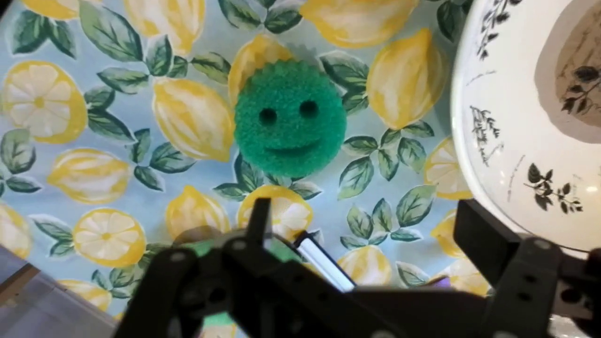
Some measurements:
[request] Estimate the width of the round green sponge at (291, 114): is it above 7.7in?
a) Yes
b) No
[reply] b
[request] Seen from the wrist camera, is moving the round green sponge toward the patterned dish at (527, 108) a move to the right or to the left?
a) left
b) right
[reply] b
